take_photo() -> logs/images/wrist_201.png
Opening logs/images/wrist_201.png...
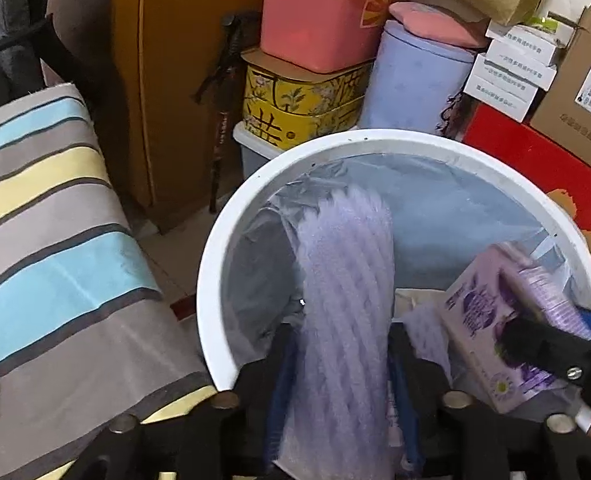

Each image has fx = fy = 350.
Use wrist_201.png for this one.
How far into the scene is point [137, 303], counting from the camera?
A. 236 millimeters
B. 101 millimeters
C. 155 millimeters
C.
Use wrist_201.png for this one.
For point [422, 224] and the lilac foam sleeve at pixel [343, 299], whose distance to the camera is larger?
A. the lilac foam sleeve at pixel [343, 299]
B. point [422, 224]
B.
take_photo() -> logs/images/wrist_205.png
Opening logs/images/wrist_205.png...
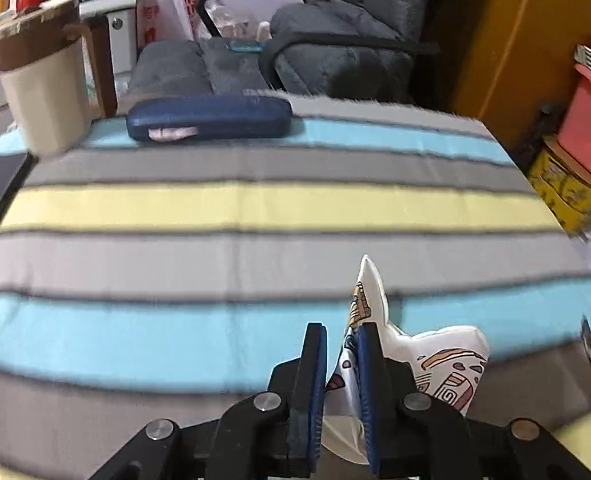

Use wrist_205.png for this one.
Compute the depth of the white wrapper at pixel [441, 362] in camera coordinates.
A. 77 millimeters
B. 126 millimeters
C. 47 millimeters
B.
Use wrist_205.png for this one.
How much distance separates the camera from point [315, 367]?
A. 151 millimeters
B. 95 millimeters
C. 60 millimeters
B.
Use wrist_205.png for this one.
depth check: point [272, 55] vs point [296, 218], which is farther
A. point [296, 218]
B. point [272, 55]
B.
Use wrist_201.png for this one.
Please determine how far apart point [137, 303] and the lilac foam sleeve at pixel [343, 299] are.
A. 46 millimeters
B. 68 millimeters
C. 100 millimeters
C.
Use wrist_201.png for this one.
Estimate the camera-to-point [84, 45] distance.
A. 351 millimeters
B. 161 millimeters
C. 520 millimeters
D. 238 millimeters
C.
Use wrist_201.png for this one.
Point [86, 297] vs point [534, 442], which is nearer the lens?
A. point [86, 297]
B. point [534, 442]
B.
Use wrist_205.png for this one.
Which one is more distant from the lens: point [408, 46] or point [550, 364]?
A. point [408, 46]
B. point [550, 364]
A.
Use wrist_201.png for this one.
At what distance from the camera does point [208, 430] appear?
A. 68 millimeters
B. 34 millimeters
A.
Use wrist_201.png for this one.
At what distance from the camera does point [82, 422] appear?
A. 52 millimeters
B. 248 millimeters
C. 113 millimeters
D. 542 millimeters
C.
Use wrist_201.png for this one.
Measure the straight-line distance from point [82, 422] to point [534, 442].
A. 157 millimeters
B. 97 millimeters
A.
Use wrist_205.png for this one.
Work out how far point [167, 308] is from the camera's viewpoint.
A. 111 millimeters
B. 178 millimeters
B.
